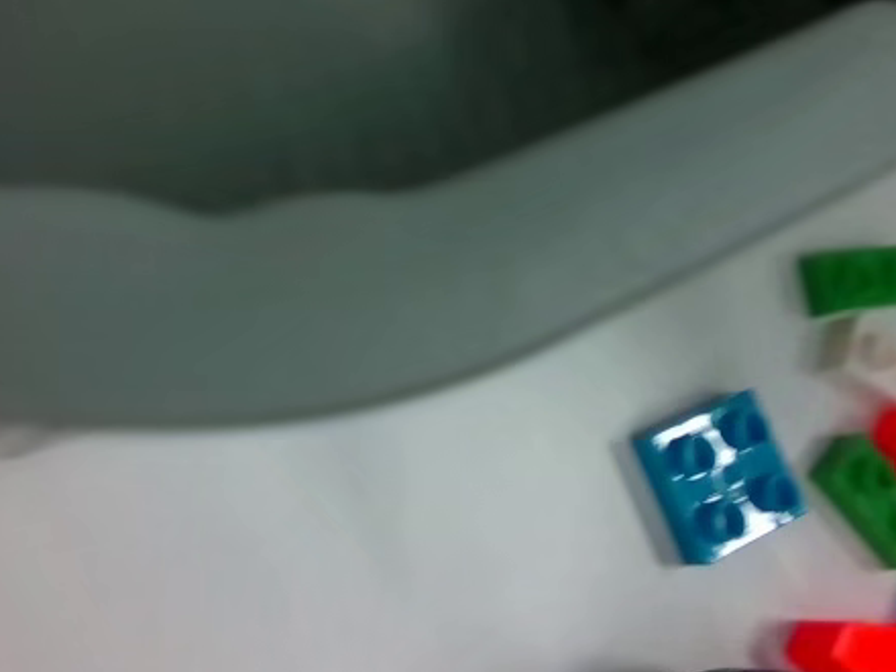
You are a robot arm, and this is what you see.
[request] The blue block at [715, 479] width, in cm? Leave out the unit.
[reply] 3.1
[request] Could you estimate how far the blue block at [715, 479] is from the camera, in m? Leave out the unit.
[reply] 0.279
